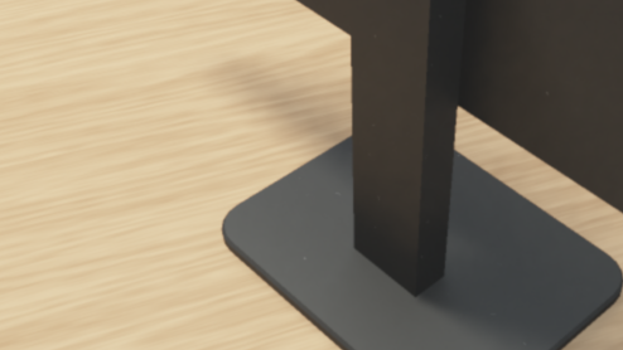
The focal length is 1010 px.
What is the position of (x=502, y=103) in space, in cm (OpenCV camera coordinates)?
(9.4, -3.5, 49.7)

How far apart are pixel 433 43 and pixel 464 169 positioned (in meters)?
0.219

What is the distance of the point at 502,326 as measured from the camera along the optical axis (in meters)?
0.588

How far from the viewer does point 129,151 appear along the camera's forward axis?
72.7 cm

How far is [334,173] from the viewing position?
0.689 m

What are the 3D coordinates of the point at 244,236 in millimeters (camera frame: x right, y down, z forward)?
(-43, 39, 650)

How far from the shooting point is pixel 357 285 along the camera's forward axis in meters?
0.616

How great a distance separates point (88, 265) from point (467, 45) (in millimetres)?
291

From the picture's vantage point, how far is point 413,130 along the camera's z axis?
52.2 cm

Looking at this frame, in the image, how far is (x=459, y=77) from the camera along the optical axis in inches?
20.13

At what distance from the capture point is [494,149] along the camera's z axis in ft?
2.344

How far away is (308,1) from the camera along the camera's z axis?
592 millimetres

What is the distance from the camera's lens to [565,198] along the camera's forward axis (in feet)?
2.219

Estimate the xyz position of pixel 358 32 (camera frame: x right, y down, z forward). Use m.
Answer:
(0.024, -0.073, 0.518)
